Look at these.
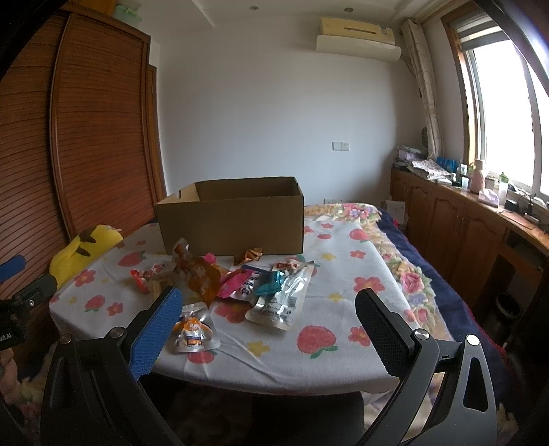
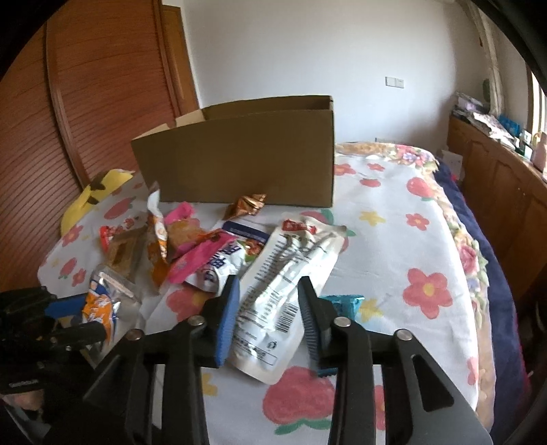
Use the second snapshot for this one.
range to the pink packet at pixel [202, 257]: 18.3 centimeters.
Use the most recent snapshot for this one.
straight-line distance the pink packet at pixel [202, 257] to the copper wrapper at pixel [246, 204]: 9.5 centimeters.
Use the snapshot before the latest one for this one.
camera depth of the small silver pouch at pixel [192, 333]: 23.3 centimeters.
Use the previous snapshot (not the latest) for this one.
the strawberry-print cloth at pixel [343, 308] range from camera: 27.7 centimeters.
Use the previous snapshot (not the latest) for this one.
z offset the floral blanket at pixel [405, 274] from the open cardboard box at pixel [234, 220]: 29.2 centimeters.
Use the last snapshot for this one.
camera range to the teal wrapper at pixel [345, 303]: 13.7 centimeters.
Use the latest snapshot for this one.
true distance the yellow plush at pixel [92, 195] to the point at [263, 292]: 79.1 centimeters.
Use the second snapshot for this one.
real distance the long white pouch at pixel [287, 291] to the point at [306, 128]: 16.3 centimeters.
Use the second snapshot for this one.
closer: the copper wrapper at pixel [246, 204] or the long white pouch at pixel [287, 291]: The long white pouch.
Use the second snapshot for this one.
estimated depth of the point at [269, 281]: 16.5 centimeters.
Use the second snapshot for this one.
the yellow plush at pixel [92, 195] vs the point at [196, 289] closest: The point at [196, 289].
